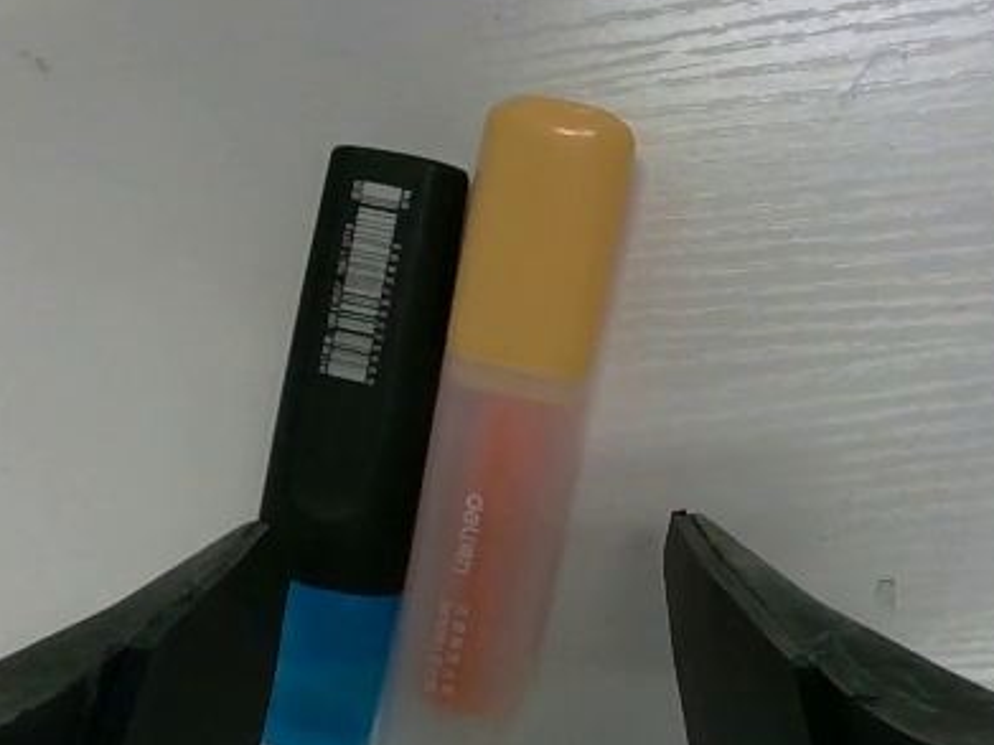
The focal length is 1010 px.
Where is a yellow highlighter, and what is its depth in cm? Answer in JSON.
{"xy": [558, 158], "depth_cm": 15.2}
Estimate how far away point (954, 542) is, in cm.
16.2
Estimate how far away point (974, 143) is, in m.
0.155
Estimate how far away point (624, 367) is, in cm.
16.9
